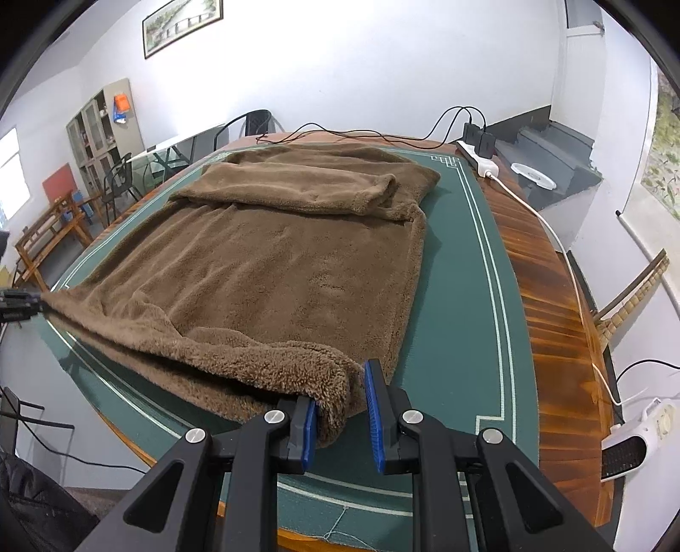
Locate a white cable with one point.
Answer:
(559, 243)

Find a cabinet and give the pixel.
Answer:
(101, 128)

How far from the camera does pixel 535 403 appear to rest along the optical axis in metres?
0.162

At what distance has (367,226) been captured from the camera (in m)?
0.310

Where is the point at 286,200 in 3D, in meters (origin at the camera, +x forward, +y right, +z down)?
(0.337, -0.081, -0.139)

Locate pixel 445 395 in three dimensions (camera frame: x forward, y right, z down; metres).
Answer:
(0.178, 0.075, 0.071)

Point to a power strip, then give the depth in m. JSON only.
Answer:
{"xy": [480, 163], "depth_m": 0.485}

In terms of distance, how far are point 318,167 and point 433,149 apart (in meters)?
0.405

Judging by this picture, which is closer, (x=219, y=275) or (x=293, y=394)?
(x=293, y=394)

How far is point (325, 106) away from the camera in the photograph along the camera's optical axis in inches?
66.54

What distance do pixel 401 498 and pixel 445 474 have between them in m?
0.111

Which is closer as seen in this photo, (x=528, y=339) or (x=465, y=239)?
(x=528, y=339)

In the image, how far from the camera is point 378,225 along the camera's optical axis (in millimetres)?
311

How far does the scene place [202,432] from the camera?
0.064 metres

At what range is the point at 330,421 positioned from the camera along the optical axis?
0.319ft

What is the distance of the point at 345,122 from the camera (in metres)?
1.778

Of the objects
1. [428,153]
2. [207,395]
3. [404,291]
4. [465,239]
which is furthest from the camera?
[428,153]

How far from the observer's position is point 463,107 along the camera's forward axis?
1.453 m

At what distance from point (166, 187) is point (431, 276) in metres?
0.737

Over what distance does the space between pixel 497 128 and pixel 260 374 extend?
7.632ft
